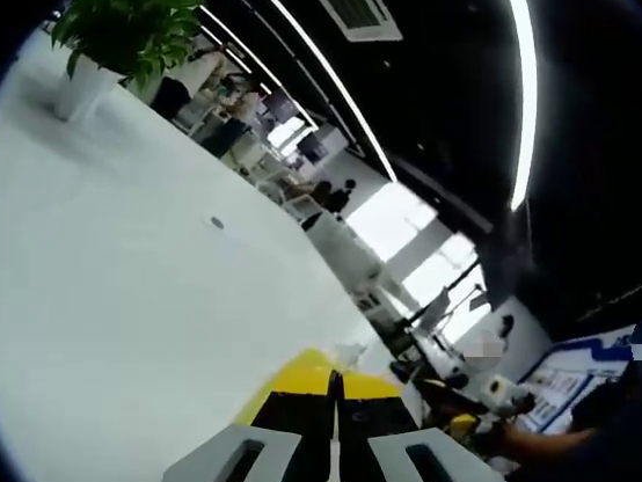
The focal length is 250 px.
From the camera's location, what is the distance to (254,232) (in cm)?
67.7

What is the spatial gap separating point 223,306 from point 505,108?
2688 millimetres

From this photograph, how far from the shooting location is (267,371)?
0.302 meters

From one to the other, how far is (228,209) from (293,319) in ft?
1.156

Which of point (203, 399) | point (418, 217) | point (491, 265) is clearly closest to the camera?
point (203, 399)

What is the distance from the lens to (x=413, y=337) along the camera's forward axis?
0.882 metres

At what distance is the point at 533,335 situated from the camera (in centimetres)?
271.1

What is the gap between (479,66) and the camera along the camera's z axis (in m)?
1.450

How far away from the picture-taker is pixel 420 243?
465.3 centimetres

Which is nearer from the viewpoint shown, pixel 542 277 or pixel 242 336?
pixel 242 336

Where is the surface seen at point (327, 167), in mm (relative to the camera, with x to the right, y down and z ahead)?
(160, -2039, 6599)

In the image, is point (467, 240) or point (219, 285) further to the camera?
point (467, 240)

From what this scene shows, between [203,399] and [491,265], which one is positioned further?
[491,265]

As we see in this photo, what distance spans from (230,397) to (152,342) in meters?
0.104

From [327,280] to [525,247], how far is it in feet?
3.161

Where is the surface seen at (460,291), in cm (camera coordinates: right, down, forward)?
(237.0, 84.4, 363.1)

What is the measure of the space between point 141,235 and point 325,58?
4197 millimetres

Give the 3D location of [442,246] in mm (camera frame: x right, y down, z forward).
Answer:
(2372, 86, 4409)

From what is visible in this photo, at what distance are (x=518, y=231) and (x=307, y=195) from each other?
253.4 centimetres

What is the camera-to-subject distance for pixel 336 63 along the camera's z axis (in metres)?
3.273

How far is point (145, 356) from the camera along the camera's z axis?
17.2 cm

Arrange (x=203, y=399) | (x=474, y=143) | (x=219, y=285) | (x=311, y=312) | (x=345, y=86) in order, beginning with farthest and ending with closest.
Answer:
(x=345, y=86), (x=474, y=143), (x=311, y=312), (x=219, y=285), (x=203, y=399)

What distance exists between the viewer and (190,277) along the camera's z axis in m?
0.322
